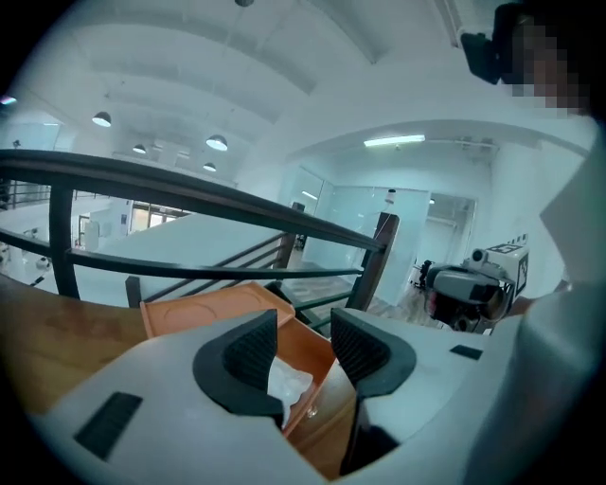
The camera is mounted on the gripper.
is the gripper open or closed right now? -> it's open, with a gap between the two jaws.
Can you see whether the point at (358,221) or the point at (213,256) is farther from the camera? -> The farther one is the point at (358,221).
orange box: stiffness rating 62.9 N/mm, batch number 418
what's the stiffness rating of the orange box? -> the orange box has a stiffness rating of 62.9 N/mm.
Checking: how far is the point at (436,225) from the point at (240,130)? -> About 842 cm, straight-line.
Checking: how far is the black railing near (188,186) from the point at (236,140)? -> That's roughly 690 cm.
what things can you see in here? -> there's a gripper with black ribbed pads, an orange box with something white in it, a wooden surface, dark railings, ceiling lights, glass walls and another device on the right.
the depth at the black railing near (188,186)? -> I'd say 27 cm.
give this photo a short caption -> gripper above a box by an indoor railing
